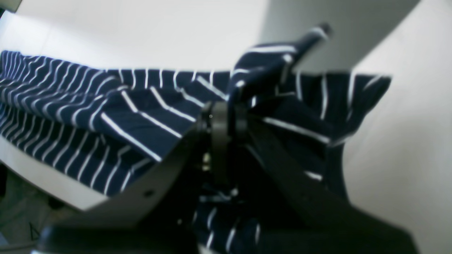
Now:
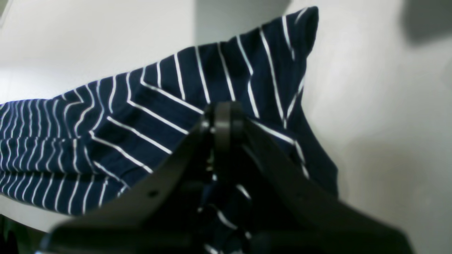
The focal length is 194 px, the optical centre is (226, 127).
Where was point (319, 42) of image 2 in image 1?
[377, 114]
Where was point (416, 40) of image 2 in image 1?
out of view
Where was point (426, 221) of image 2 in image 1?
out of view
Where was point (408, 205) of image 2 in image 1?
out of view
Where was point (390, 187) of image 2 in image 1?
out of view
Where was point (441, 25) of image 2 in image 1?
out of view
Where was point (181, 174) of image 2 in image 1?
on the gripper
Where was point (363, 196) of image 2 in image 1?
out of view
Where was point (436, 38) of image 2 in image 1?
out of view
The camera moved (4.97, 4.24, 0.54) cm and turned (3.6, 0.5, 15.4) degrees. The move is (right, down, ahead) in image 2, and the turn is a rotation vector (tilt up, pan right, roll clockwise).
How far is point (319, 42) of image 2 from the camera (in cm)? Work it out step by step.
Same point in image 1: (377, 114)
Lens distortion: small
Corrected for the turn = (377, 114) rotated by (-3.6, -0.5, -15.4) degrees = (366, 87)
Shift in x = 366 − 319 = 47 px
Pixels from centre = 366 − 226 = 140 px
Depth = (focal length × move right − pixels from centre × move ahead) / shift = (194 × 4.97 − 140 × 0.54) / 47 = (964.18 − 75.6) / 47 = 888.58 / 47 = 18.9 cm
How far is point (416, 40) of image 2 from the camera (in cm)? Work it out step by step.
Same point in image 1: out of view, so can't triangulate
Estimated depth ≈ 16.2 cm
